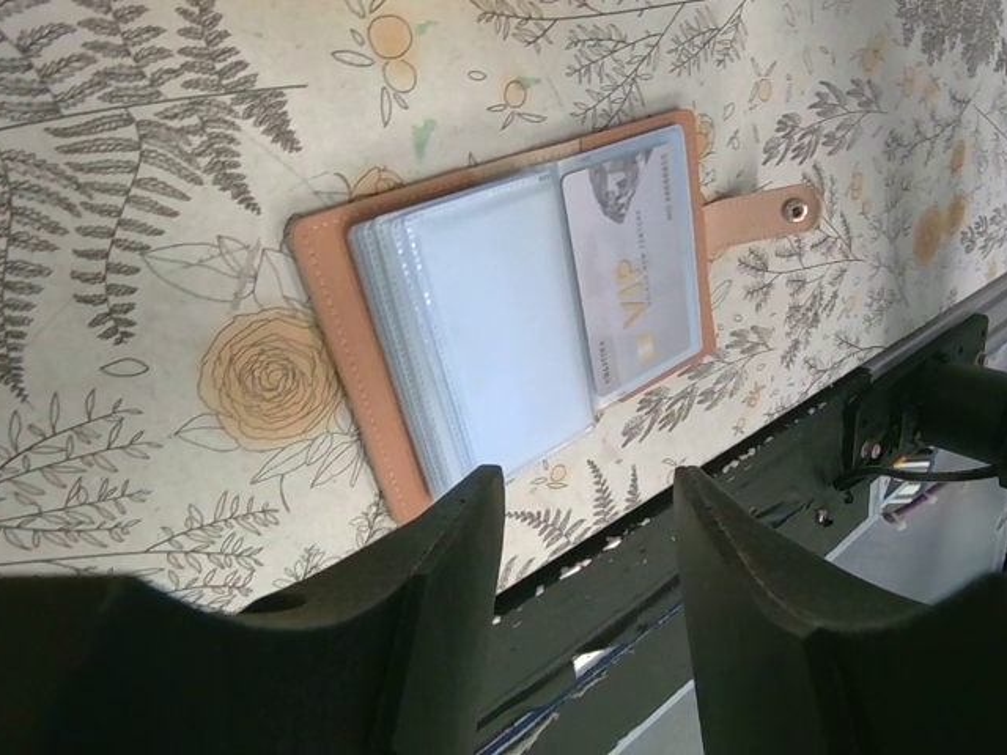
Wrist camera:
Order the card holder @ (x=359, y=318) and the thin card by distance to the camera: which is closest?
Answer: The card holder, it seems.
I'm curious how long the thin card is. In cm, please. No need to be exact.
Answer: I make the thin card about 9cm.
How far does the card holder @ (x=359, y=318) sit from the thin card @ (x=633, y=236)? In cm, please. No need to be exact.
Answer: About 11cm.
